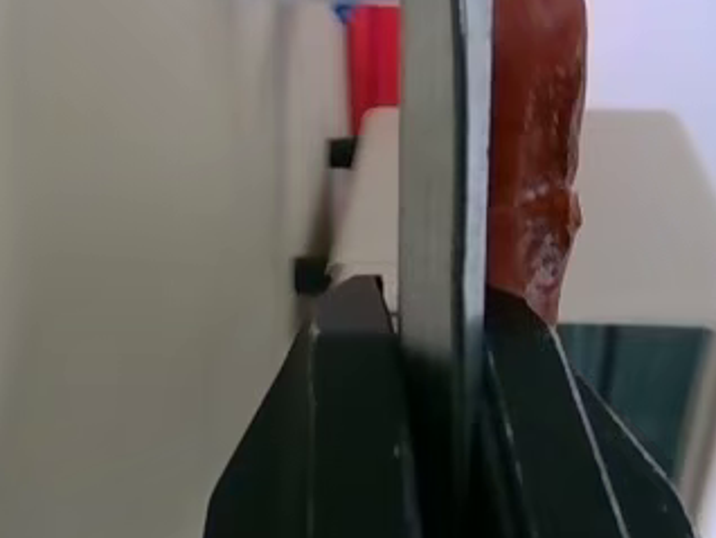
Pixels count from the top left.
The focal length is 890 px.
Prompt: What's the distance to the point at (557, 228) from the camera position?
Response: 3.9 inches.

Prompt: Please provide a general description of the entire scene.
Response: Dark gripper jaws extend upward from the bottom of the view, with a grey vertical strip and a glossy reddish-brown item rising above them. The background is blurred and mostly pale, with a plain beige surface on the left and a bright red patch near the top. A dark teal area is visible at the lower right.

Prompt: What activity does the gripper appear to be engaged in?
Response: Gripping or handling an item

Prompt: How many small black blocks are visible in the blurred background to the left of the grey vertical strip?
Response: There are two small black blocks.

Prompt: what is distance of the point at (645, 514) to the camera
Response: 2.4 inches.

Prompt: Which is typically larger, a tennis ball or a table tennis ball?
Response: A tennis ball

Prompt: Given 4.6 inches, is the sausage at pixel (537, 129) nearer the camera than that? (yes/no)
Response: Yes.

